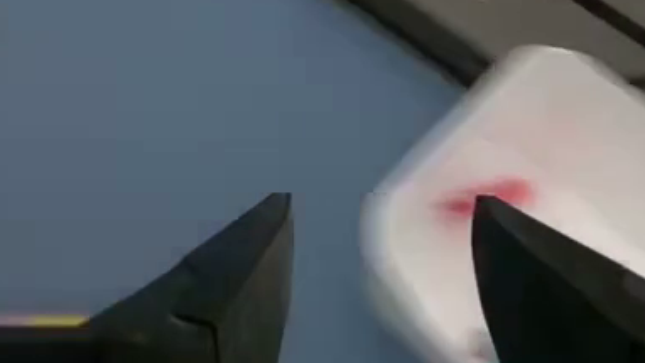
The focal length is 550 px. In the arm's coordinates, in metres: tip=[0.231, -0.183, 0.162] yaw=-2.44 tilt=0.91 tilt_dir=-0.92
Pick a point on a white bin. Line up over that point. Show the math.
White bin: at (637, 220)
Where the gripper would land: (334, 349)
Offset right in the picture ≈ 0.151 m
Offset up in the picture ≈ 0.057 m
Picture right, in the arm's axes = (cos(yaw), sin(yaw)) = (cos(-2.44), sin(-2.44)) = (-0.764, -0.645)
Picture up, in the arm's axes = (-sin(yaw), cos(yaw)) = (0.645, -0.764)
Move = offset right × picture right + offset up × picture up = 0.151 × (-0.764, -0.645) + 0.057 × (0.645, -0.764) = (-0.079, -0.141) m
Goal = tip + move = (0.231, -0.183) + (-0.079, -0.141) = (0.152, -0.324) m
Distance to move = √((-0.079)² + (-0.141)²) = 0.162 m
Lined up before moving (within 0.02 m)? 0.162 ≥ 0.02, so no
